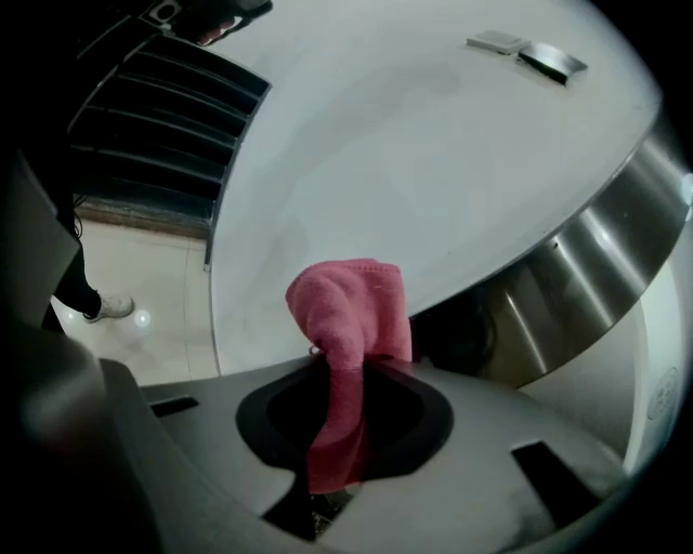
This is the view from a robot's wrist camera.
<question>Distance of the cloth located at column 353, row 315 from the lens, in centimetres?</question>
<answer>10.1</answer>
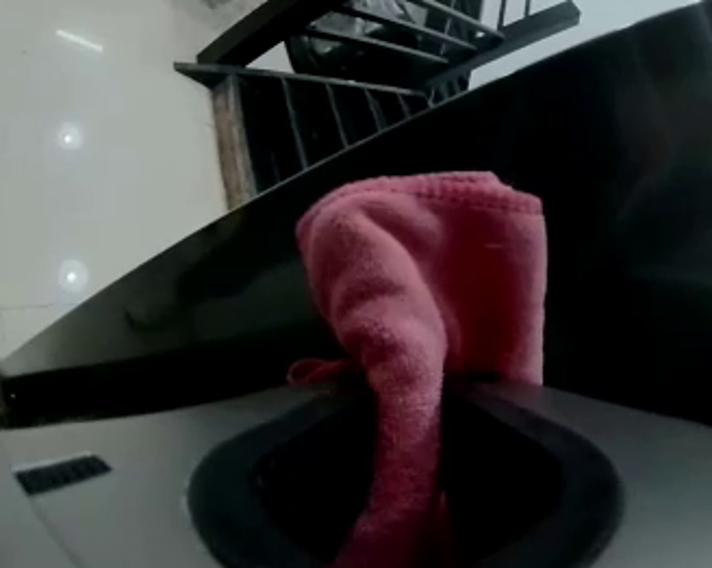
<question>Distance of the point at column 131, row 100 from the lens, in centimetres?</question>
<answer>102.5</answer>
